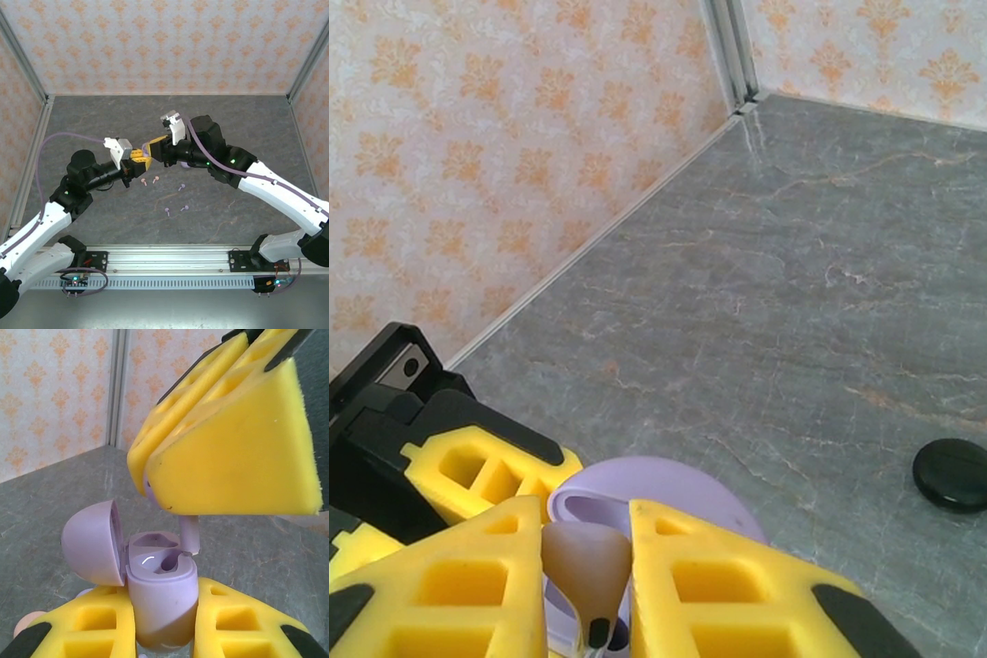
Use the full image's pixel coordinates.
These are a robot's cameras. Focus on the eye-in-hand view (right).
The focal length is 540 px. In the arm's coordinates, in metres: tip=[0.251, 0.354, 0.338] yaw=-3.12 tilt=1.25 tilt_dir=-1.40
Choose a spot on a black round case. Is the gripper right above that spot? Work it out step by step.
Black round case: pixel (958, 478)
Spot straight below the gripper: (592, 525)
Gap right in the image: about 0.123 m
Gap up in the image: about 0.124 m
Image right, in the arm's axes = (cos(yaw), sin(yaw)) = (cos(-3.12), sin(-3.12)) = (-1.000, -0.022)
Image up, in the arm's axes = (-sin(yaw), cos(yaw)) = (0.022, -1.000)
Move = gap right * image right + gap up * image up = 0.123 * (-1.000, -0.022) + 0.124 * (0.022, -1.000) = (-0.120, -0.127) m
New position = tip + move = (0.251, 0.354) + (-0.120, -0.127) = (0.131, 0.227) m
Length of the move = sqrt((-0.120)^2 + (-0.127)^2) = 0.175 m
Lined up (within 0.02 m)? 0.175 >= 0.02, so no
